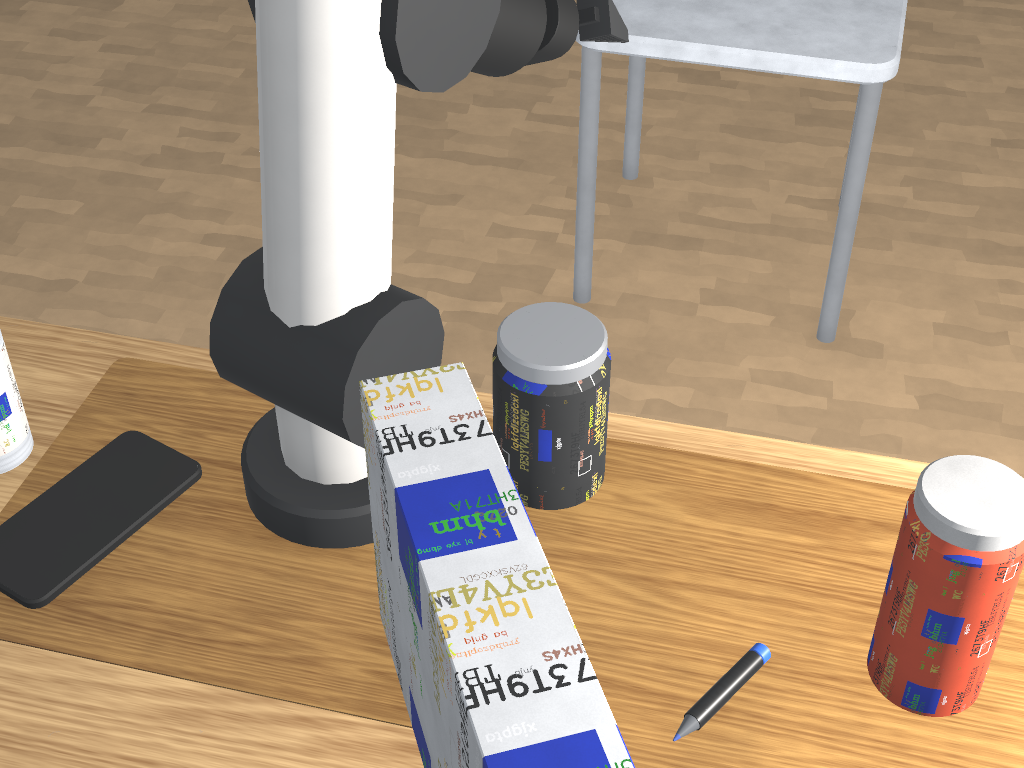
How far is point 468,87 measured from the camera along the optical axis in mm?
2723

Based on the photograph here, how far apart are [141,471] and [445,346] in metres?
1.166

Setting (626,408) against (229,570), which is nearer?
(229,570)

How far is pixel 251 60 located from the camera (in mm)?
2810

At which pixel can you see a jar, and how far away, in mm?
(949,585), 725 mm

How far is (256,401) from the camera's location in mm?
1013

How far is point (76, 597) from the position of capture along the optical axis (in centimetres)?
86.9

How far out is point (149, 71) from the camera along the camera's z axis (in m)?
2.774

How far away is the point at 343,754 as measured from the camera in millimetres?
781

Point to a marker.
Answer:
(723, 690)

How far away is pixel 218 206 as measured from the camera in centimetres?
239.3

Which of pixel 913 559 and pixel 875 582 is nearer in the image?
pixel 913 559

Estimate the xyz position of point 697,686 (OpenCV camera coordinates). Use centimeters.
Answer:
(10.9, 17.8, 81.6)

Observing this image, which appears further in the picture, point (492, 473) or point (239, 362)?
point (239, 362)

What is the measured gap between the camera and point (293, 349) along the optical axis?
82.3cm

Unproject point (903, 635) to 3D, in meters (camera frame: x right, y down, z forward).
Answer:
(0.216, 0.139, 0.766)

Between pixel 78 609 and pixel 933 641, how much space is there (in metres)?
0.509

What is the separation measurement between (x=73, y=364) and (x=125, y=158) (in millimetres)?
1564

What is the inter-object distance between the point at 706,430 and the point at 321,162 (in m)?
0.369
